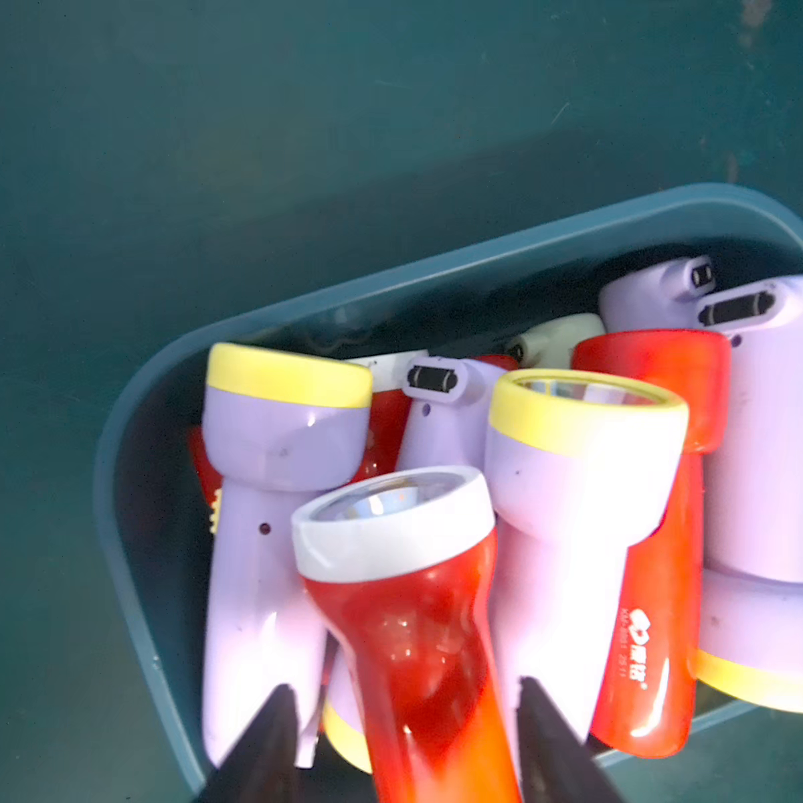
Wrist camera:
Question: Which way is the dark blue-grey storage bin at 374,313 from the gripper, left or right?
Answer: Left

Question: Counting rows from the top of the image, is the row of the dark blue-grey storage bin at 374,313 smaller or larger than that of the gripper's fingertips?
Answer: Smaller

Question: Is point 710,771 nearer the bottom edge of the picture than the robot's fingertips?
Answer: Yes

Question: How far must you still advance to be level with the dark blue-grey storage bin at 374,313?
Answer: 8.7cm

